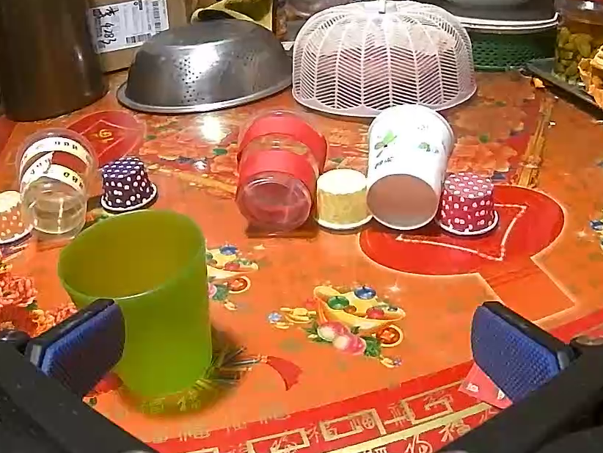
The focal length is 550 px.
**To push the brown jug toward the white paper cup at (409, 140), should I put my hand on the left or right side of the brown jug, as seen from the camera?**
left

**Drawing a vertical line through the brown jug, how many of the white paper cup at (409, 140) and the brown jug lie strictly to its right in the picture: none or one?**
one

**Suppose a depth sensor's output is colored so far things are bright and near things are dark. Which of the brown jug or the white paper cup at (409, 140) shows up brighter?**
the brown jug

